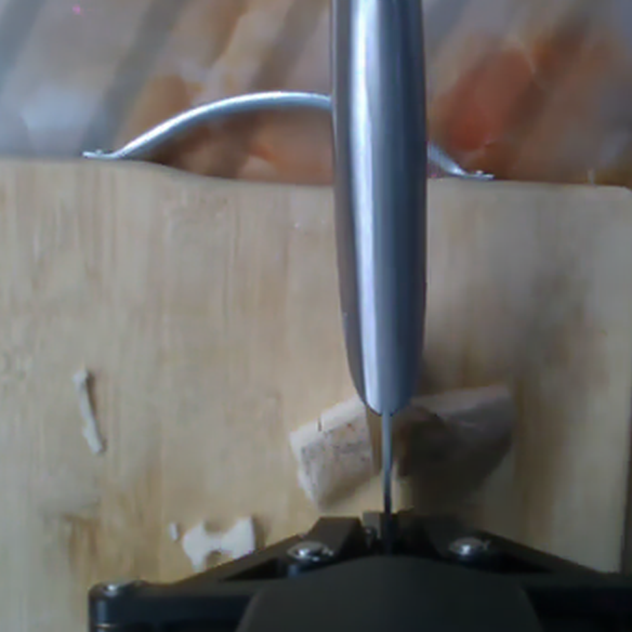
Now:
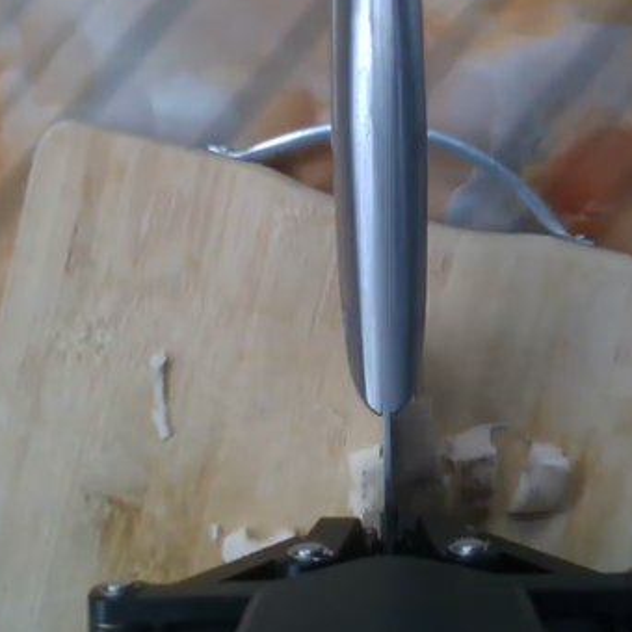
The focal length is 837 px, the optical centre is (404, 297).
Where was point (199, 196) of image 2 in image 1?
[84, 207]
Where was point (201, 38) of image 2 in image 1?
[58, 45]
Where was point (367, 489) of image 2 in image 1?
[310, 466]
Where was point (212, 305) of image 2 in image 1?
[122, 313]
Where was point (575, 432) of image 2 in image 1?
[507, 372]
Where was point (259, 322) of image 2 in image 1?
[171, 321]
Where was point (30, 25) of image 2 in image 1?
out of view
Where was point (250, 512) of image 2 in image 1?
[203, 506]
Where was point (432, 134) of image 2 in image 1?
[310, 98]
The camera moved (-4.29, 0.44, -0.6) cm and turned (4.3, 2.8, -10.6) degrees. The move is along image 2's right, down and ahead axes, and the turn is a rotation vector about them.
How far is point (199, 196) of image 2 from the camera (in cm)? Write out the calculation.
In image 1: (84, 207)
Lens distortion: small
Without the rotation = (84, 207) rotated by (-4.3, -2.8, 10.6) degrees = (56, 207)
Parallax in x = 56 − 199 = -143 px
Pixels from centre = 56 − 404 = -348 px
Depth = (focal length × move right − pixels from centre × move ahead) ÷ parallax = (837 × (-4.29) − (-348) × (-0.6)) ÷ (-143) = (-3590.73 − 208.8) ÷ (-143) = -3799.53 ÷ (-143) = 26.6 cm
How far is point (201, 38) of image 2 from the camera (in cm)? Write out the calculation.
In image 1: (58, 45)
Lens distortion: small
Without the rotation = (58, 45) rotated by (-4.3, -2.8, 10.6) degrees = (65, 45)
Parallax in x = 65 − 201 = -136 px
Pixels from centre = 65 − 404 = -339 px
Depth = (focal length × move right − pixels from centre × move ahead) ÷ parallax = (837 × (-4.29) − (-339) × (-0.6)) ÷ (-136) = (-3590.73 − 203.4) ÷ (-136) = -3794.13 ÷ (-136) = 27.9 cm
